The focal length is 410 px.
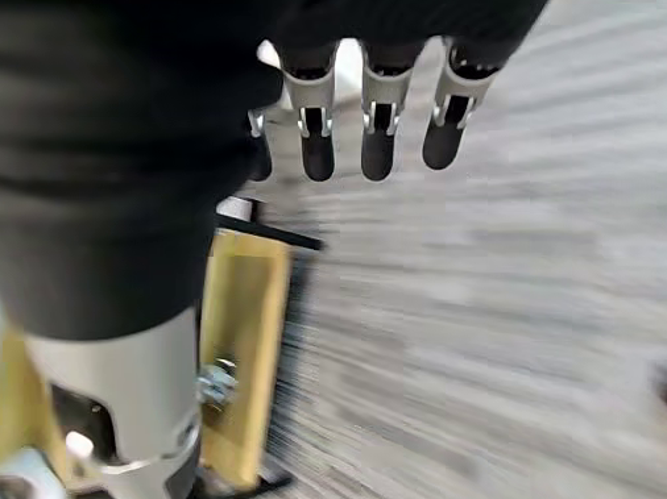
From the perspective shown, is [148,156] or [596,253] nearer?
[148,156]

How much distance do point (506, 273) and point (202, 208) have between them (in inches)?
26.55

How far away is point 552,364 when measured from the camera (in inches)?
23.68

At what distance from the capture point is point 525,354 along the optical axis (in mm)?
627

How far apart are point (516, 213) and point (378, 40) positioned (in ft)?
2.173

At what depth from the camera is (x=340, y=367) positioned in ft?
2.759

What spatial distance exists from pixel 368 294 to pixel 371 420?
23.8 cm

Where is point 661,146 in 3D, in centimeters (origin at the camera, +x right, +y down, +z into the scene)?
(42.7, -13.4, 57.2)

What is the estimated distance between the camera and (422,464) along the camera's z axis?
693 millimetres

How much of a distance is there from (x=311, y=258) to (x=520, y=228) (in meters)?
0.445

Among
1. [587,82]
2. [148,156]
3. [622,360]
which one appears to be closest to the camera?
[148,156]

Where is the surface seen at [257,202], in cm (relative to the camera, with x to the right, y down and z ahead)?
(-20.8, -13.0, 112.0)

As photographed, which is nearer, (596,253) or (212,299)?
(596,253)

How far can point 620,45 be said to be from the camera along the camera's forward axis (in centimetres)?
62.0

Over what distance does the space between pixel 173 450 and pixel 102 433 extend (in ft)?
0.047

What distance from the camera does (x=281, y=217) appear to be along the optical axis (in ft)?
3.422

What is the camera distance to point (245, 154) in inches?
2.34

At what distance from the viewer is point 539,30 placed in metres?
0.700

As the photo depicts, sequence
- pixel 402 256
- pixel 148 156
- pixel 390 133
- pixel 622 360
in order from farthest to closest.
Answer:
pixel 402 256
pixel 622 360
pixel 390 133
pixel 148 156

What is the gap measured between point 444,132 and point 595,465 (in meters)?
0.585

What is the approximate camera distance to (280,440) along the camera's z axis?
90.8 cm

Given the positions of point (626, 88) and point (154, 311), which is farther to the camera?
point (626, 88)

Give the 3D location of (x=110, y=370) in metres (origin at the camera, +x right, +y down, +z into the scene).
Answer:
(-0.034, 0.018, 0.060)
